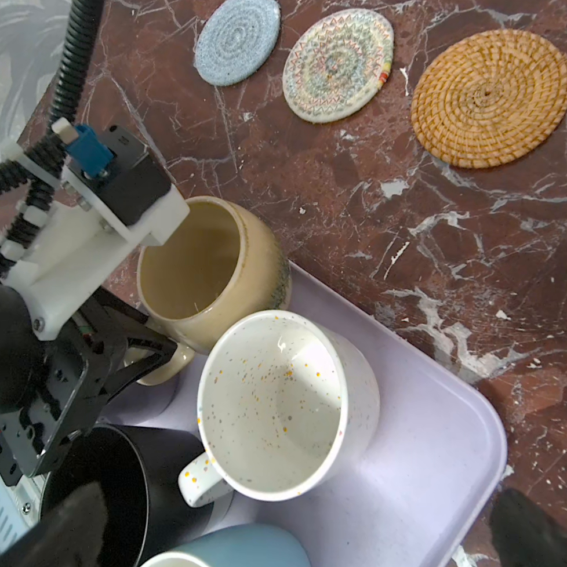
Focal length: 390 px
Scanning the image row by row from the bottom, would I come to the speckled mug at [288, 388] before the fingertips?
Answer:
no
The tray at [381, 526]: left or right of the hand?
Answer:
right
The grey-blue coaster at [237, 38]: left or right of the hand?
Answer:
left
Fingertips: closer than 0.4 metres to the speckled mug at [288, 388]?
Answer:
yes
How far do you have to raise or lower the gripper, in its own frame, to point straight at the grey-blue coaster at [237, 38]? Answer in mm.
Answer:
up by 115 millimetres
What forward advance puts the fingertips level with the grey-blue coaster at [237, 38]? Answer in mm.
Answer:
421 millimetres
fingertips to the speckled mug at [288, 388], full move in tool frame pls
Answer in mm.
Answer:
right by 1 millimetre / down by 114 millimetres / forward by 169 millimetres
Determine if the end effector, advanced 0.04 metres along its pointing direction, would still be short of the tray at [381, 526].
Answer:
yes
